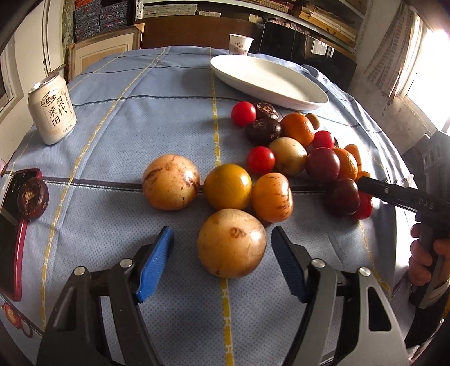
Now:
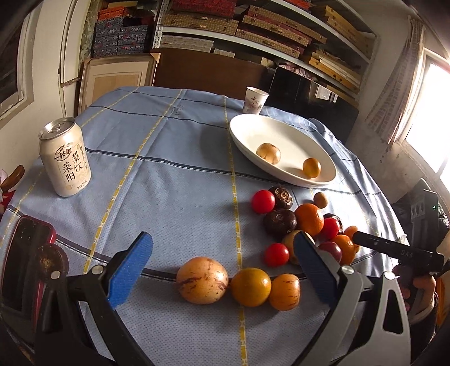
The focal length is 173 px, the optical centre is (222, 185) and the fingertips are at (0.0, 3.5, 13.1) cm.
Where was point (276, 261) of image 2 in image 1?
[260, 165]
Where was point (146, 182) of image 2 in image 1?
[127, 113]
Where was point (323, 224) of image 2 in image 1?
[315, 135]
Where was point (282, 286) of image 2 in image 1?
[265, 181]
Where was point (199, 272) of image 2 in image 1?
[160, 163]
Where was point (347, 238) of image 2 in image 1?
[347, 152]
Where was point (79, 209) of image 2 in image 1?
[64, 148]
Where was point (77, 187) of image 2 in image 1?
[63, 131]
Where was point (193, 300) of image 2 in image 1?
[158, 202]
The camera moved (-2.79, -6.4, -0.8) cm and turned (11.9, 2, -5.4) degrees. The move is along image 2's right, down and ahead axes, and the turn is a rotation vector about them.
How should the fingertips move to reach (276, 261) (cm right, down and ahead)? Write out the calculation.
Match in image 1: (260, 165)
Lens distortion: too large to triangulate
Depth by eye ≈ 16.4 cm
Right of the camera ≈ 5.7 cm
Down from the camera ≈ 8.0 cm
From the fingertips = (right, down, depth) - fingertips = (5.7, 8.0, 16.4) - (0.0, 3.5, 13.1) = (5.7, 4.5, 3.3) cm
Between the fingers? no
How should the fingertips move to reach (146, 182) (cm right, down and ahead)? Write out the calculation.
Match in image 1: (127, 113)
Lens distortion: too large to triangulate
Depth by eye ≈ 22.0 cm
Right of the camera ≈ -10.4 cm
Down from the camera ≈ -0.5 cm
From the fingertips = (right, down, depth) - fingertips = (-10.4, -0.5, 22.0) - (0.0, 3.5, 13.1) = (-10.4, -4.0, 8.9) cm
Between the fingers? no
